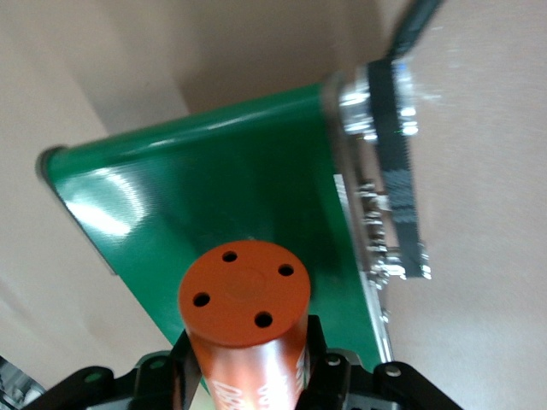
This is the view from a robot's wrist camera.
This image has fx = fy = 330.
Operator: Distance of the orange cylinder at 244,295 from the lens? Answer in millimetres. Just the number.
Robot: 112
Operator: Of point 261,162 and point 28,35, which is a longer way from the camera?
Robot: point 28,35
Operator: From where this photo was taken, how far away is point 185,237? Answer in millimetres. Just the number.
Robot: 166
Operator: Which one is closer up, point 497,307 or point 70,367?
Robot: point 497,307
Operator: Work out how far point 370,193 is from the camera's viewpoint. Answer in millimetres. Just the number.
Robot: 131
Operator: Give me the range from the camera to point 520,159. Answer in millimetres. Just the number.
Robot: 165
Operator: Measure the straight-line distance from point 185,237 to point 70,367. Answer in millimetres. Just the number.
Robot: 583
